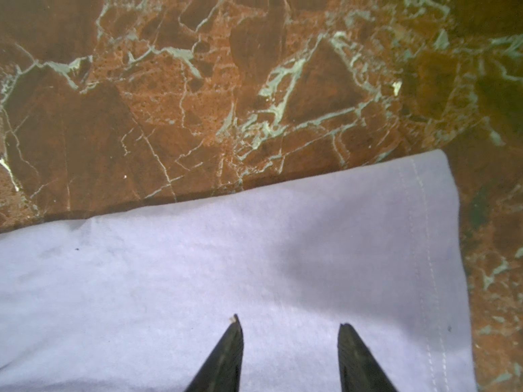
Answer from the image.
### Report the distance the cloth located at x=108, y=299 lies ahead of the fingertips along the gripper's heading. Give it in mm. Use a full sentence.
Measured along the approach axis, the fingertips are short of the cloth located at x=108, y=299 by 44 millimetres.

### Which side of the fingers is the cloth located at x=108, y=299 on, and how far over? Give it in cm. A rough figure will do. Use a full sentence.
To line the gripper up with the cloth located at x=108, y=299, it needs to move 11 centimetres left.

